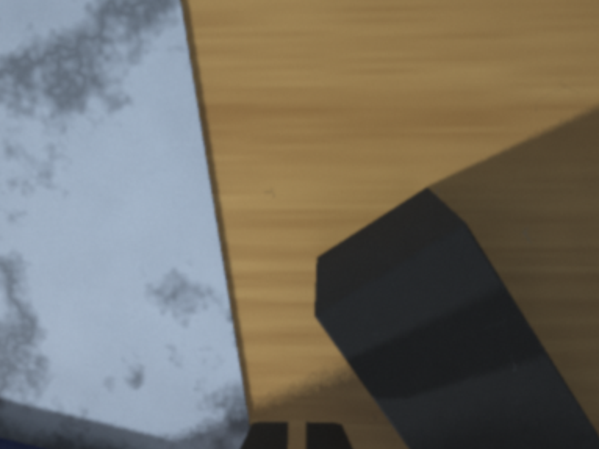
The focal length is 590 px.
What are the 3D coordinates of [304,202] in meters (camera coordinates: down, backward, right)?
(-0.005, -0.151, 0.001)

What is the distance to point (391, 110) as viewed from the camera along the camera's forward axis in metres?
0.145

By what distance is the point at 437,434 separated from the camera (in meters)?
0.117

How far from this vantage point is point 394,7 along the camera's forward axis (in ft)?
0.460

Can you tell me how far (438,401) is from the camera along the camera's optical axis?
115 millimetres

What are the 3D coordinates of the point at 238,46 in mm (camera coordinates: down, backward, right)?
(-42, -143, -15)

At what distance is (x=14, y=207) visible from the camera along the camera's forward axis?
15.3 cm

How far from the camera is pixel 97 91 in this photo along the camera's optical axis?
0.478ft

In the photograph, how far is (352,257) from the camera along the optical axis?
0.133m

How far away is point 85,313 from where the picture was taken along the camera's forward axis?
0.158 meters

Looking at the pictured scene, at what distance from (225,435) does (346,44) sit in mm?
110

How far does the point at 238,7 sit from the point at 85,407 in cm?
11.6
